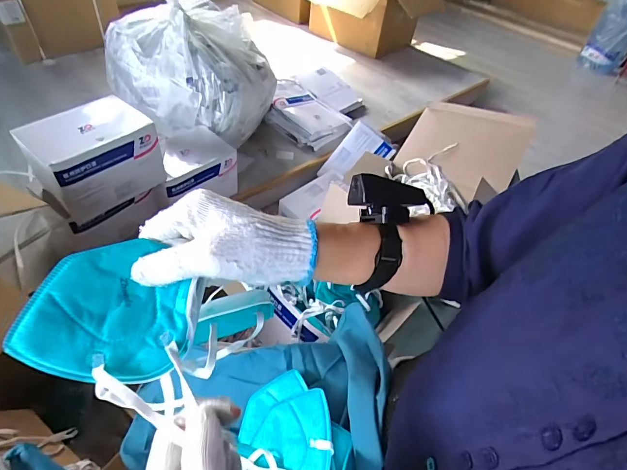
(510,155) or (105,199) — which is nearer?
(105,199)

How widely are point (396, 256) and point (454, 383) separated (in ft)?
0.384

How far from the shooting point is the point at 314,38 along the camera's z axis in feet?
6.805

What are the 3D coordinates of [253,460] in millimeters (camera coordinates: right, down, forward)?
(-67, 252, 420)

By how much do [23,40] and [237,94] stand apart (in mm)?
1106

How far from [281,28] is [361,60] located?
468 millimetres

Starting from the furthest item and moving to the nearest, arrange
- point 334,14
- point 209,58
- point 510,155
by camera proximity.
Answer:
point 334,14
point 209,58
point 510,155

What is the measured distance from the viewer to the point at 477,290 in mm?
355

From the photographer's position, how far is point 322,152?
1.432 metres

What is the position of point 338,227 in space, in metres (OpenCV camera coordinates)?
(0.022, -0.006, 0.339)

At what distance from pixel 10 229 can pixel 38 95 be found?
2.502 ft

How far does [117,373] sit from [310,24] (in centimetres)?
217.9

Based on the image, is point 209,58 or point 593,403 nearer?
point 593,403

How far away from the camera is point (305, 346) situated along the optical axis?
0.520 metres

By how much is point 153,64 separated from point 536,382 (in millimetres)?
1179

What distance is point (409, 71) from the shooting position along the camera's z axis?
2.055 metres

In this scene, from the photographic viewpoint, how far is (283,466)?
41.4 cm

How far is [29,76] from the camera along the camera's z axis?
54.80 inches

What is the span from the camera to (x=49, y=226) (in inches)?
40.39

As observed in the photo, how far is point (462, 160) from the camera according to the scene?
37.93 inches

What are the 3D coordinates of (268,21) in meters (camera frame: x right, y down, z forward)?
(-0.244, -1.142, 2.007)

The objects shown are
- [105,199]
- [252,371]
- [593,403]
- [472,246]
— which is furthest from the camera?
[105,199]
